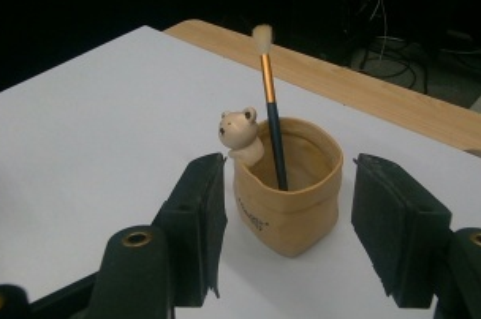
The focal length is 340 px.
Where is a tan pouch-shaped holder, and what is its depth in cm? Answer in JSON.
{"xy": [290, 218], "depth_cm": 22.6}
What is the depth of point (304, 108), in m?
0.396
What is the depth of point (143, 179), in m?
0.339
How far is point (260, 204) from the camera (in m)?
0.228
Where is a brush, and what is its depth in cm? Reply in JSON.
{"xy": [261, 33], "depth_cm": 24.6}
